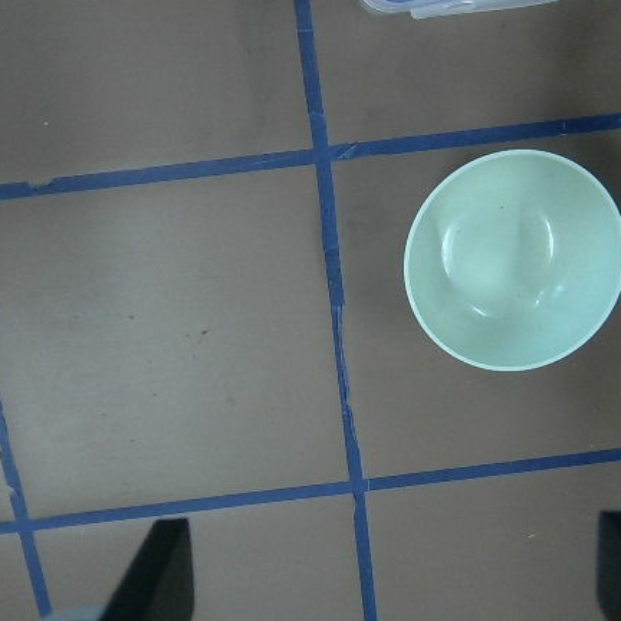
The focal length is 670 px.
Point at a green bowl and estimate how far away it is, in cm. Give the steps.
Pixel: (515, 249)
Edge pixels: (515, 150), (515, 370)
Span in the image = 370 − 150 = 220 px
True span ≈ 13.7 cm
Depth = focal length × true span ÷ span in the image = 670 × 13.7 ÷ 220 = 41.7 cm
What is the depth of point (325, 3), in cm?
41.4
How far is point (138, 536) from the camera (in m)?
0.492
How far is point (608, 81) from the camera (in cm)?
43.1
